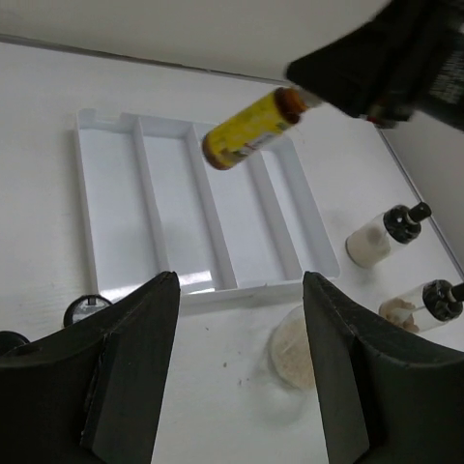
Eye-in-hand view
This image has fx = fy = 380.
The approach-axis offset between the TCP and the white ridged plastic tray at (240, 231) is 26.5 centimeters.
